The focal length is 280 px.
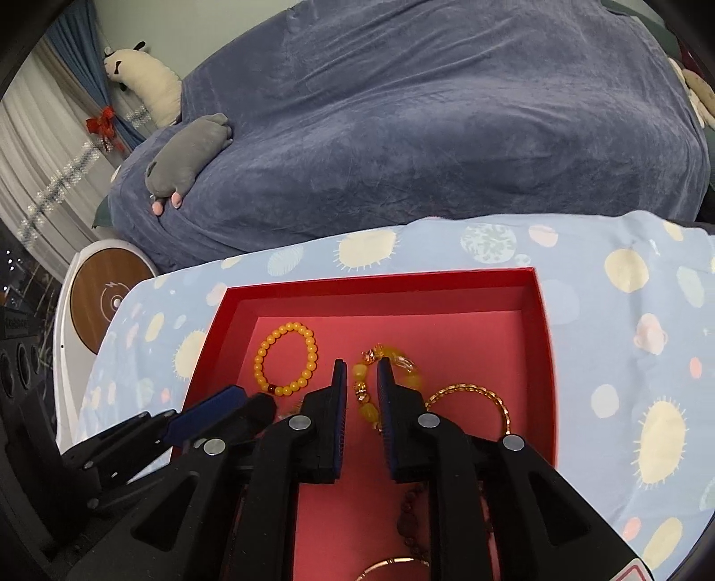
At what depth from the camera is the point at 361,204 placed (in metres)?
0.679

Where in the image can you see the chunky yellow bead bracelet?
(370, 384)

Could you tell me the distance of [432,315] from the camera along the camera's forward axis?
0.660ft

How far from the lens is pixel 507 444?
0.064 m

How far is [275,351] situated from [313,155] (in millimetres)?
560

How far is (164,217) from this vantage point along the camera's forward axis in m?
0.822

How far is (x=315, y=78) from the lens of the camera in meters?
0.746

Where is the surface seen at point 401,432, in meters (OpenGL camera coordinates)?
(0.013, -0.040, -0.077)

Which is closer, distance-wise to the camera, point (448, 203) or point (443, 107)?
point (443, 107)

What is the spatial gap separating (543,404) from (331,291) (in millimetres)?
158

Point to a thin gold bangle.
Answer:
[483,397]

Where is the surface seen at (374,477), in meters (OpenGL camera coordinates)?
(0.010, -0.113, -0.151)

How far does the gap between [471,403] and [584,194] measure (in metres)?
0.700

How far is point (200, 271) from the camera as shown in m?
0.369

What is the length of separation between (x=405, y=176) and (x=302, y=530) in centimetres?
65.6

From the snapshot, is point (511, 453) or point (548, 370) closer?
point (511, 453)

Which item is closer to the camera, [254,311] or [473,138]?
[254,311]

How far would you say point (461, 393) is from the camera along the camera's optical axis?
164mm

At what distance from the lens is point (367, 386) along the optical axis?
0.620 ft
